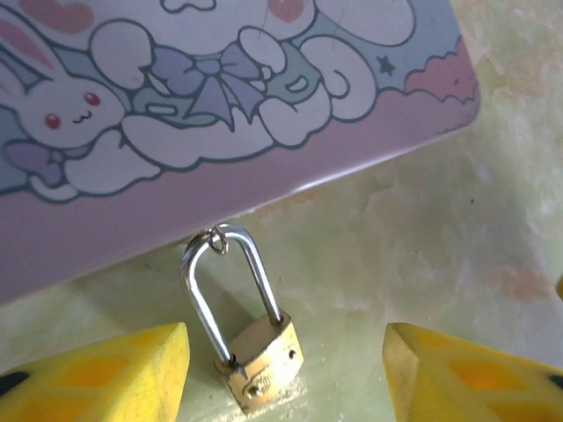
For alignment with the thin silver shackle, is a rightward move of the end effector required? True or false? False.
what's the forward distance to the small brass padlock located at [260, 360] from the fingertips along the approach axis
I need it in centimeters. 0.7
What's the sideways correction so the jaws line up with the small brass padlock? I need it in centimeters. Positive means left. 0.8
